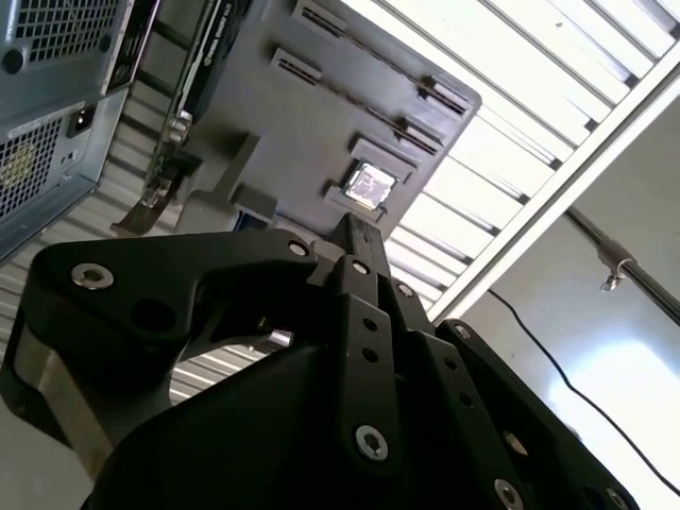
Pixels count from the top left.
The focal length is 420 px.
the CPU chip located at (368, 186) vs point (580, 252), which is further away Point (580, 252).
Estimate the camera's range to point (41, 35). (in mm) About 187 millimetres.
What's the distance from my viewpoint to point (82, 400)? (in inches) About 2.5 inches.
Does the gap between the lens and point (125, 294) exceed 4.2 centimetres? Yes.
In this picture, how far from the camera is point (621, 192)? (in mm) About 1254 millimetres.
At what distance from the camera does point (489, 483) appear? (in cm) About 6.3 centimetres.
